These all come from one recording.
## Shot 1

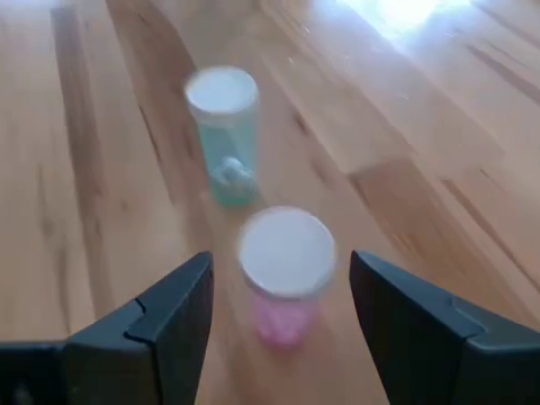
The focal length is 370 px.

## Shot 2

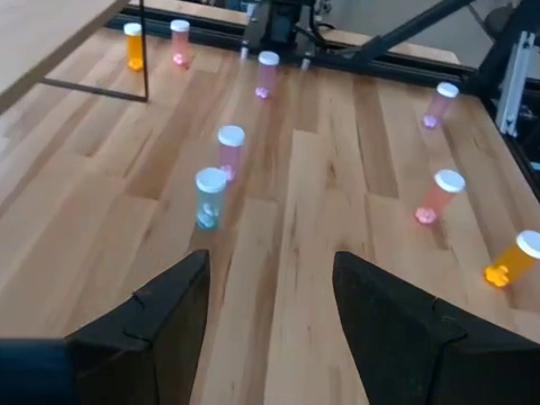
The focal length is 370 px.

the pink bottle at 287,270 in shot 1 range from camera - 3.8 in.
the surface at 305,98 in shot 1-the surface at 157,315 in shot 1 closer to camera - The surface at 157,315 in shot 1.
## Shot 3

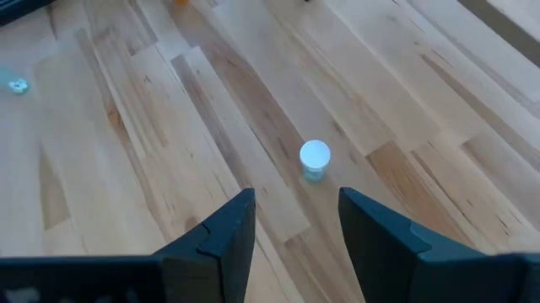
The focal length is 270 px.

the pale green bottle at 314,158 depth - 9.5 in.
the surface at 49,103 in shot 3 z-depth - 14.4 in.
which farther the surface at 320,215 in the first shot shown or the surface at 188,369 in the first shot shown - The surface at 320,215 in the first shot shown.
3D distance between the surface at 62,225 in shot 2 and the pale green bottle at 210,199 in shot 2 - 5.7 in.
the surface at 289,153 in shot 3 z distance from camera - 12.1 in.
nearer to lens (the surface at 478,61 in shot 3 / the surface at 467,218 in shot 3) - The surface at 467,218 in shot 3.
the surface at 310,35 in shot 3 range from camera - 14.2 in.
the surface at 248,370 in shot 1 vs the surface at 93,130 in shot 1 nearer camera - The surface at 248,370 in shot 1.
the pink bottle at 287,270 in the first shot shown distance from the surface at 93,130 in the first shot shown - 6.7 in.
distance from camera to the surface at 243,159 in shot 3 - 12.2 in.
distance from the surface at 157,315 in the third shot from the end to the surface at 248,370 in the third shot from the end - 3.3 in.
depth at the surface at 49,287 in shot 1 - 6.0 in.
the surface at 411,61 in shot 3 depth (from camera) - 13.1 in.
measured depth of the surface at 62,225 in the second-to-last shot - 13.1 in.
